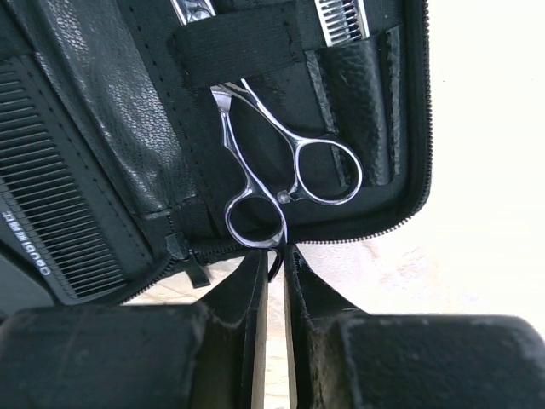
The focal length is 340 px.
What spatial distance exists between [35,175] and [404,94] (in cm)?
13.4

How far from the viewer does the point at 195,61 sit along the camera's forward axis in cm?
10.7

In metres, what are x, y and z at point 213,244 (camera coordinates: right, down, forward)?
(-0.029, 0.015, 0.145)

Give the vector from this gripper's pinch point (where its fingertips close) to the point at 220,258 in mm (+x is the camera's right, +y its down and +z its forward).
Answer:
(-25, 4, 3)

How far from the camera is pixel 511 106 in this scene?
0.438 ft

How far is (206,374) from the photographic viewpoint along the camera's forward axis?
41 millimetres

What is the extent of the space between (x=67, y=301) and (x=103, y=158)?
0.221 ft

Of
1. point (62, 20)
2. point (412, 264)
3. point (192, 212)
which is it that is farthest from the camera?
point (412, 264)

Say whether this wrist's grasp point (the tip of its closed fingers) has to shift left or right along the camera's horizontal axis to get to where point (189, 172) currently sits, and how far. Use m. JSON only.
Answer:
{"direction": "left", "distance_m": 0.034}

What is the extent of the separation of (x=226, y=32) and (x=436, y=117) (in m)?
0.087

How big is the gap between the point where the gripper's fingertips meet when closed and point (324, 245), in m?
0.027

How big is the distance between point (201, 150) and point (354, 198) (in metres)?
0.064

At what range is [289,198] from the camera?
0.136 meters

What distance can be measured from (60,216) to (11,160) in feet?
0.083

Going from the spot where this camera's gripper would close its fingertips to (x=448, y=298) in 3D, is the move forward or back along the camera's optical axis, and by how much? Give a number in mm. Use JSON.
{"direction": "forward", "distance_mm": 42}

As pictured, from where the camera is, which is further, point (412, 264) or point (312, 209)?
point (412, 264)

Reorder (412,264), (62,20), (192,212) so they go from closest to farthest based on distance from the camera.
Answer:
(62,20) → (192,212) → (412,264)

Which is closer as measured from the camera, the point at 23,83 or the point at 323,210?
the point at 23,83

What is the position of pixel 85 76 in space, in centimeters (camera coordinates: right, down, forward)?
(-6.3, -4.3, 10.8)

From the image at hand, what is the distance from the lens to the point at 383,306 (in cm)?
19.0

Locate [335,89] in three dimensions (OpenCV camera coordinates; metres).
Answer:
(0.019, -0.041, 0.114)

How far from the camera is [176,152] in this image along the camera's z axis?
0.125m

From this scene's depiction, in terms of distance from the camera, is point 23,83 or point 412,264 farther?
point 412,264

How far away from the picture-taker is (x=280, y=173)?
0.431 ft

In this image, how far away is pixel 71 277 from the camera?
140 mm

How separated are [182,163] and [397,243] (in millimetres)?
109

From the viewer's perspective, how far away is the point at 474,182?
0.496ft
